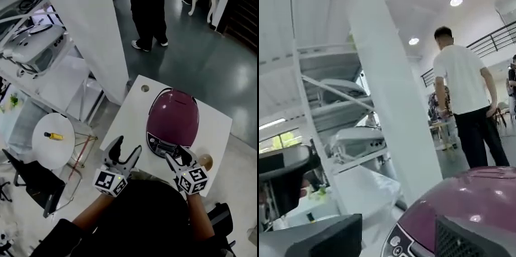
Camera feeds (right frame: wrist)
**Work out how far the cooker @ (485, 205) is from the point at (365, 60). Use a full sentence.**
Going straight from the cooker @ (485, 205) to the point at (365, 60) covers 101.7cm.

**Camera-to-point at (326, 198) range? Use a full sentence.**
Along the camera's viewing axis, the point at (326, 198) is 133.7cm out.

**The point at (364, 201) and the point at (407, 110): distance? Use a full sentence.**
The distance separating the point at (364, 201) and the point at (407, 110) is roughly 88.4cm.

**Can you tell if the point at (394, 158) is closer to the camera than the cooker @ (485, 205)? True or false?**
False.

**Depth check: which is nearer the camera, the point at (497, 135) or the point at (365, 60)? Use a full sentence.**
Of the point at (497, 135) and the point at (365, 60), the shallower in depth is the point at (365, 60).

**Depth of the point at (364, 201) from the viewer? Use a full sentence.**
The camera depth at the point at (364, 201) is 112.3cm.

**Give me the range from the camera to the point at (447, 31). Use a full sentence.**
Measured from the camera, the point at (447, 31) is 124.4cm away.

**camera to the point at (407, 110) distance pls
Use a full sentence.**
The camera sees the point at (407, 110) at a depth of 87.4cm.

